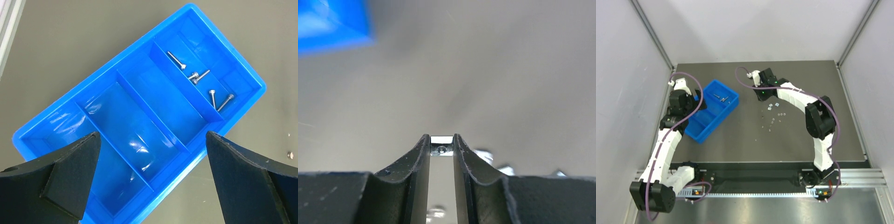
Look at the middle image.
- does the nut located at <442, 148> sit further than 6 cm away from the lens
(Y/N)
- Y.
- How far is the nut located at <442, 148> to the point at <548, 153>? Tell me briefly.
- About 15.6 cm, straight-line.
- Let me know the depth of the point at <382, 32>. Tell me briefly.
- 19.5 cm from the camera.
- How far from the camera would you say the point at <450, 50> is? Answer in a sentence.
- I'd say 20.0 cm.
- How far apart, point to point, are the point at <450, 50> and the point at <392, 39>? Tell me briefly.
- Around 6.5 cm.
